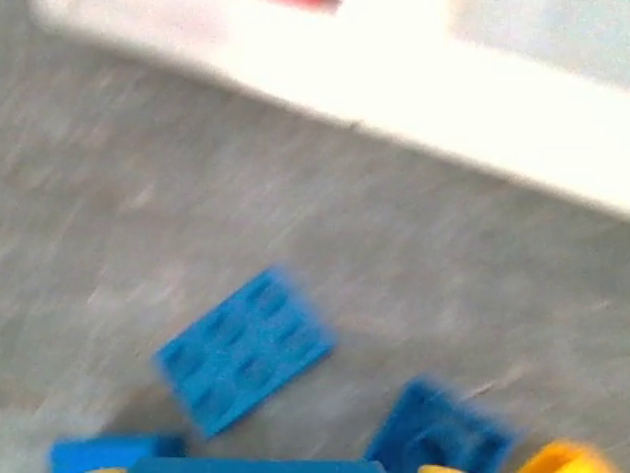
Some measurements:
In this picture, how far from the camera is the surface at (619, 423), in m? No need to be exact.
0.19 m.
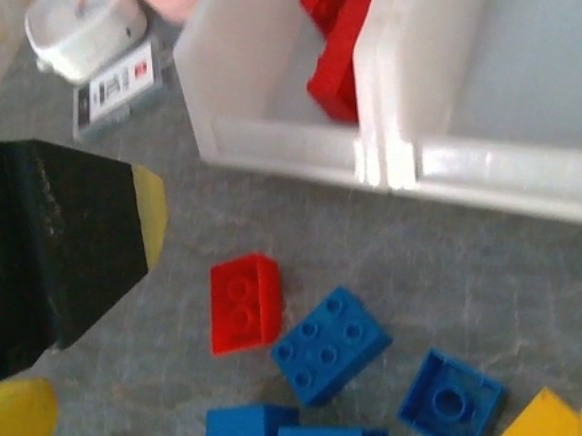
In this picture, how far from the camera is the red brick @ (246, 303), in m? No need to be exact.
0.27 m.
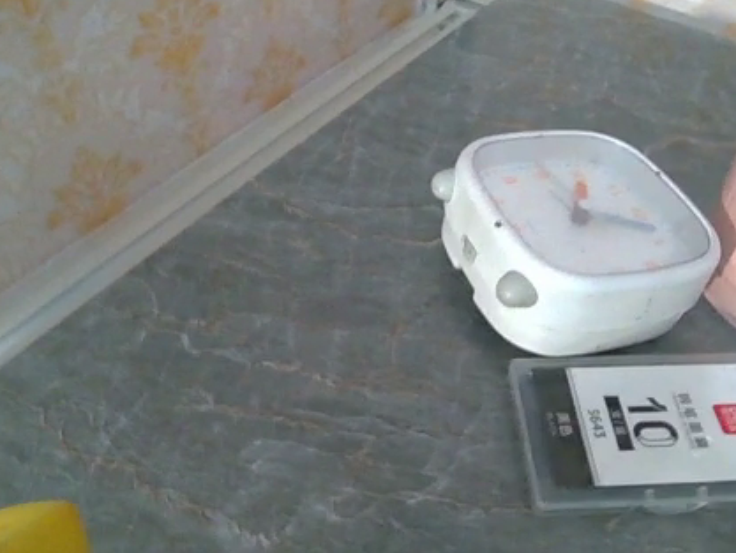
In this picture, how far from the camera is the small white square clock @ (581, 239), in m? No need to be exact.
0.25 m.
